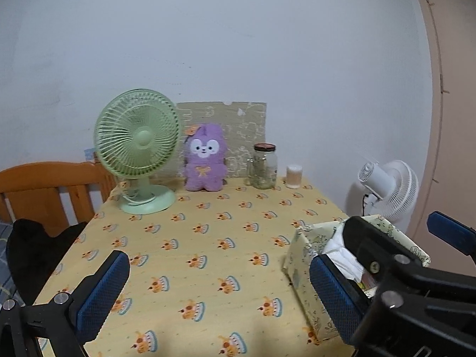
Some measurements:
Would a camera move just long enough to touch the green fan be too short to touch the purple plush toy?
yes
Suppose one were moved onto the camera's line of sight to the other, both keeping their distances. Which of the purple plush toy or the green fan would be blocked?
the purple plush toy
